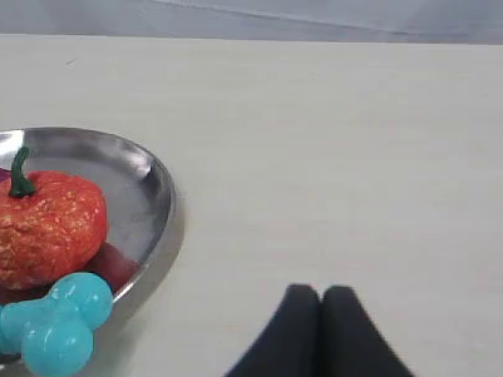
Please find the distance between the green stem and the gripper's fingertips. About 30.4 cm.
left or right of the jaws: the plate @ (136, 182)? Left.
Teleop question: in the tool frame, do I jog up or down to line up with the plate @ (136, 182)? Down.
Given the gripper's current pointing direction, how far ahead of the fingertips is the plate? About 32.8 cm.
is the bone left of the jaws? Yes.
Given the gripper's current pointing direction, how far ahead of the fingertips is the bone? About 15.1 cm.
